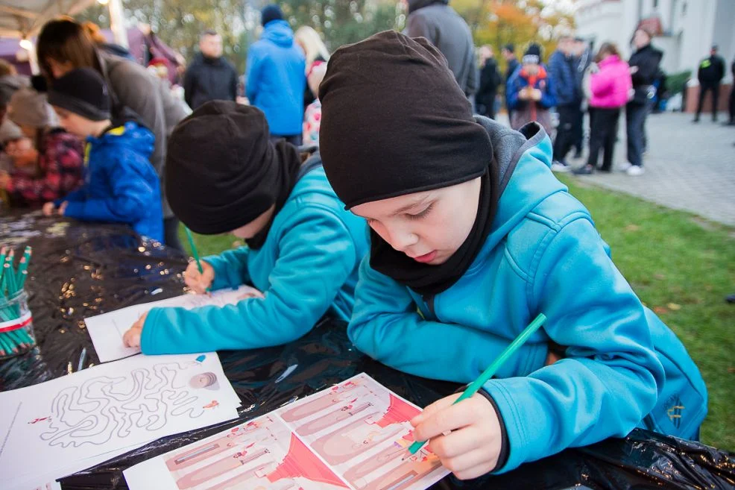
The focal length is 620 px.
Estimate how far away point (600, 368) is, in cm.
55.1
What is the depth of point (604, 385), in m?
0.543
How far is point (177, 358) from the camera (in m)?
0.782
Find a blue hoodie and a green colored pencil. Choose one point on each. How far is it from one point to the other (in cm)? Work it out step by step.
Blue hoodie: at (524, 288), depth ≈ 60.3 cm
Green colored pencil: at (492, 368), depth ≈ 50.5 cm
Offset in the image plane ≈ 7.8 cm
Depth offset = 60.3 − 50.5 = 9.8 cm
Straight-line distance = √(offset in the image plane² + depth offset²) = √(7.8² + 9.8²) = 12.5 cm
